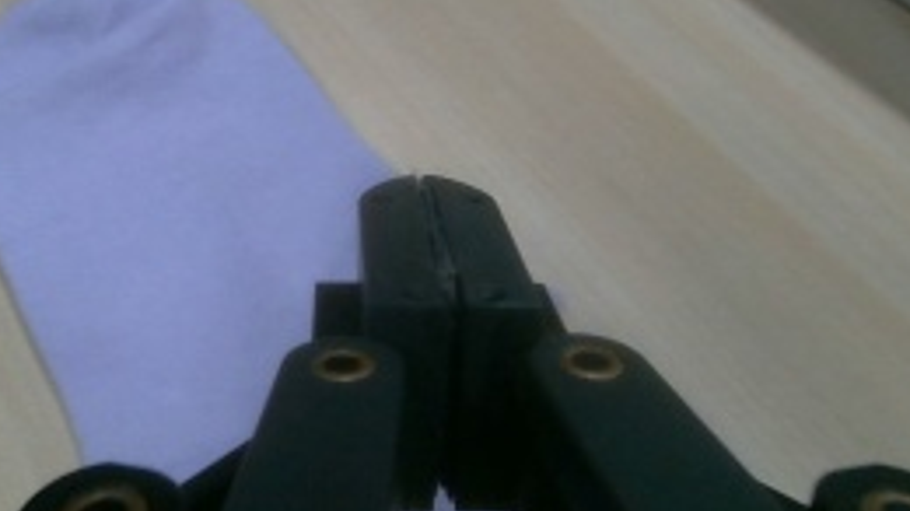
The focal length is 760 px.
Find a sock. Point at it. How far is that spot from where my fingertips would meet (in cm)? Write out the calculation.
Where the fingertips would meet: pixel (408, 229), depth ≈ 11.2 cm
Sock: pixel (134, 222), depth ≈ 17.4 cm
Forward = object depth - fingertip depth = 17.4 - 11.2 = 6.2 cm
Right of the fingertips ≈ -5.8 cm
Down from the fingertips ≈ 0.2 cm
Distance = sqrt(forward^2 + right^2 + down^2) = sqrt(6.2^2 + (-5.8)^2 + 0.2^2) = 8.5 cm
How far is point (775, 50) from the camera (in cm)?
19.1
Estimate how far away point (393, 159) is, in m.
0.180
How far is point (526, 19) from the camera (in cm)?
20.2
